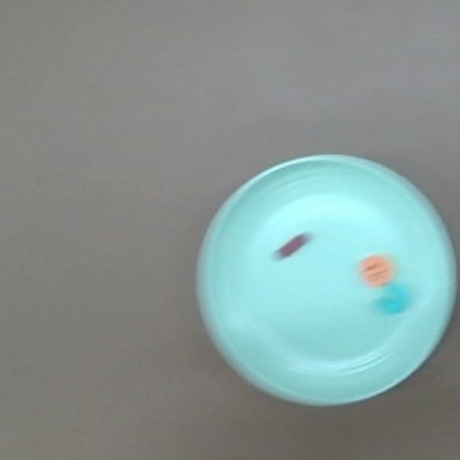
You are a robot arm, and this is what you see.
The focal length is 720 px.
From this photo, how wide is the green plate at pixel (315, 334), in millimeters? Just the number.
202
